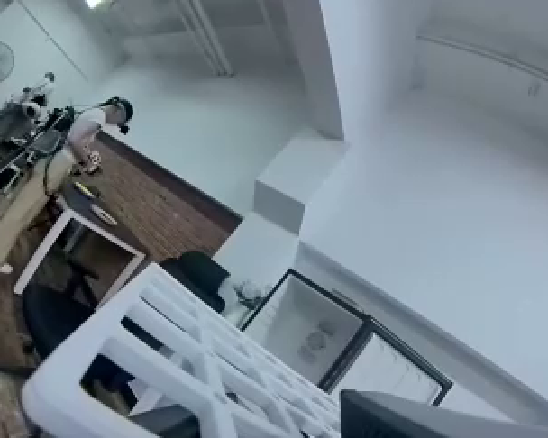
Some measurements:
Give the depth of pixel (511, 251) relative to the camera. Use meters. Depth: 1.09 meters.
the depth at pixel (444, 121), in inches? It's 64 inches away.
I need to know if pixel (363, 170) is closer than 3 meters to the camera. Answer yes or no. Yes.
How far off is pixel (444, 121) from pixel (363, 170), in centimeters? I'd say 70 centimeters.
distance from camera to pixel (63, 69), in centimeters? Pixel (63, 69) sits about 325 centimeters away.
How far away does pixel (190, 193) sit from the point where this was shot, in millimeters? 2291 millimeters or so.
